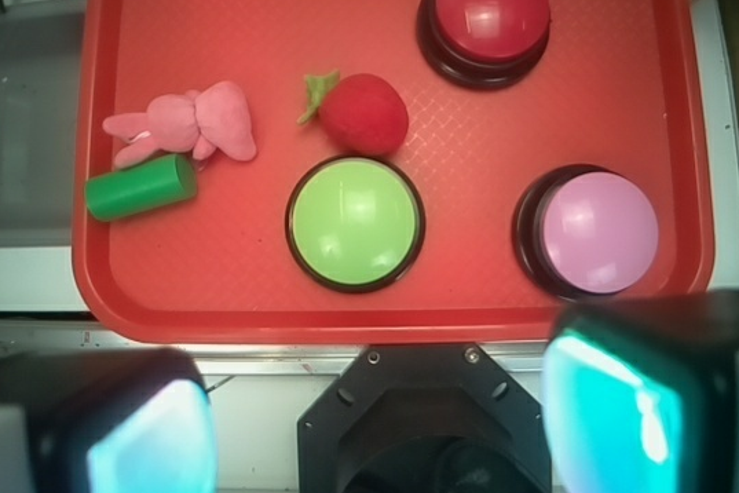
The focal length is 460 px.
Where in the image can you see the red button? (491,8)
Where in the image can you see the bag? No bag in view.
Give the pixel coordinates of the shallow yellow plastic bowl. Shallow yellow plastic bowl not visible.
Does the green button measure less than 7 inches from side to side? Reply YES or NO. YES.
